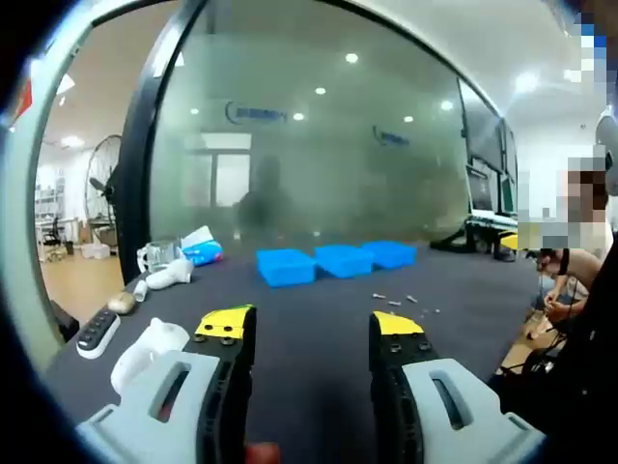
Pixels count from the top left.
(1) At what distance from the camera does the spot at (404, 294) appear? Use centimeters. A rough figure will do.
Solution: Maybe 43 cm.
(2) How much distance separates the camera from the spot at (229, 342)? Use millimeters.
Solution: Estimated at 73 mm.
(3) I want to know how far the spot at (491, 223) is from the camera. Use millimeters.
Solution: It's roughly 613 mm from the lens.
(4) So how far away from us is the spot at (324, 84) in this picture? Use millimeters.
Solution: About 778 mm.
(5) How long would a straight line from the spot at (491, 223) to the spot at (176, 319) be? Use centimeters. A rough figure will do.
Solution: Somewhere around 105 cm.
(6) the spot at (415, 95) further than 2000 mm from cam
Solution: no
